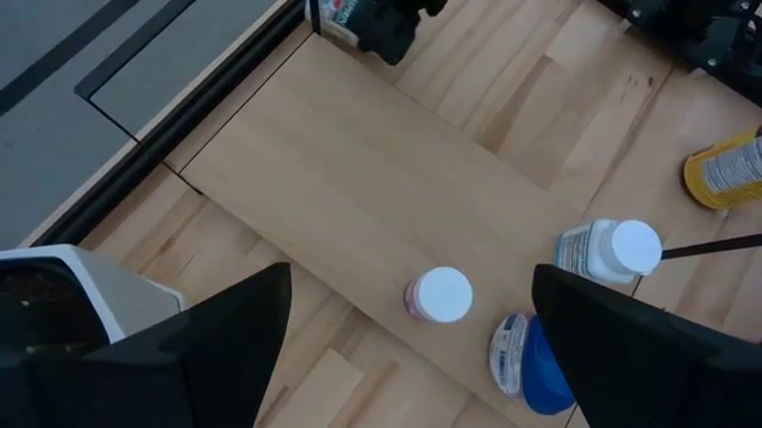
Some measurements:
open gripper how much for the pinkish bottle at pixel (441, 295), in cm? Approximately 4 cm
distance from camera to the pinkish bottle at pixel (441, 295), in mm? Approximately 264 mm
